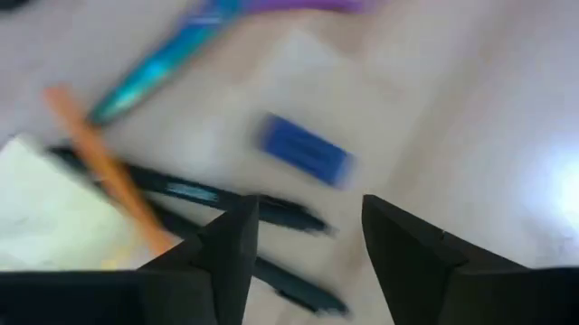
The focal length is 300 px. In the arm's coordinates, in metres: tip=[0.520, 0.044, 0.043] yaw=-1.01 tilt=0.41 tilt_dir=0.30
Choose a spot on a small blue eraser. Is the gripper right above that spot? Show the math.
Small blue eraser: pixel (307, 153)
Spot straight below the gripper: (298, 199)
Error right in the picture ≈ 0.004 m
Error up in the picture ≈ 0.025 m
Picture right, in the arm's axes = (cos(yaw), sin(yaw)) = (cos(-1.01), sin(-1.01)) = (0.532, -0.847)
Picture up, in the arm's axes = (-sin(yaw), cos(yaw)) = (0.847, 0.532)
Move = error right × picture right + error up × picture up = 0.004 × (0.532, -0.847) + 0.025 × (0.847, 0.532) = (0.023, 0.010) m
Target = tip + move = (0.520, 0.044) + (0.023, 0.010) = (0.543, 0.054) m
Length of the move = √(0.023² + 0.010²) = 0.025 m
Lined up (within 0.02 m)? 0.025 ≥ 0.02, so no
